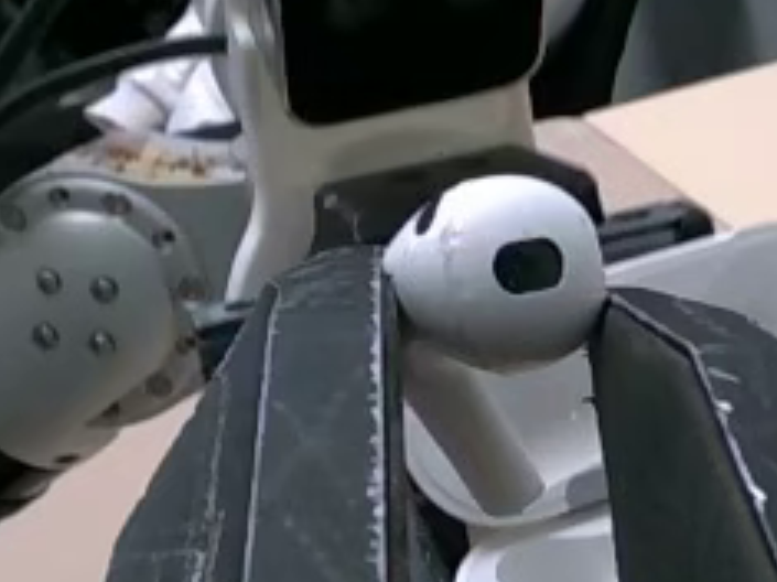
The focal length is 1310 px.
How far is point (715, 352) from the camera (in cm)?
7.9
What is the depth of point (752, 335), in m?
0.081
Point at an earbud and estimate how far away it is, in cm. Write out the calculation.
Position in the image: (500, 286)
Edge pixels: (472, 184), (525, 368)
Span in the image = √((525 − 472)² + (368 − 184)²) = 191 px
True span ≈ 1.4 cm
Distance from the camera = focal length × true span ÷ span in the image = 1310 × 1.4 ÷ 191 = 9.6 cm
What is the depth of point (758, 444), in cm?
7.1
